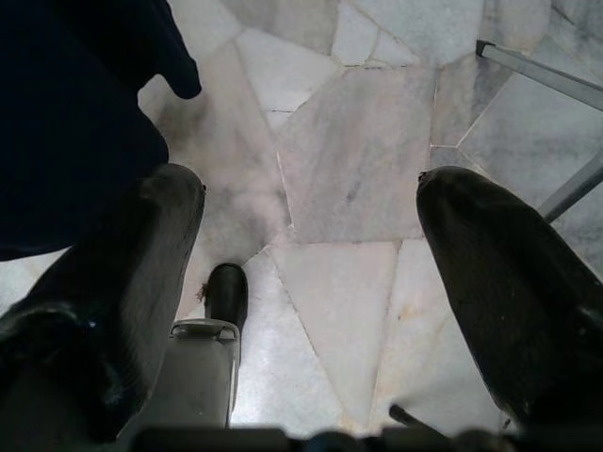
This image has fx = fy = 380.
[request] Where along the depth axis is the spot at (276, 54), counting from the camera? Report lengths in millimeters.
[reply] 661
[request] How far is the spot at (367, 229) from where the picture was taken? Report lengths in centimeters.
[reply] 65.6
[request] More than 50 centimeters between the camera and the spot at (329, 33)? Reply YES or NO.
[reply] YES
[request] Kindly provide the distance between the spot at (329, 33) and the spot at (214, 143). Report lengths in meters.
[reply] 0.281
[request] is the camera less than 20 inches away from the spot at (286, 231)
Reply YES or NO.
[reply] NO
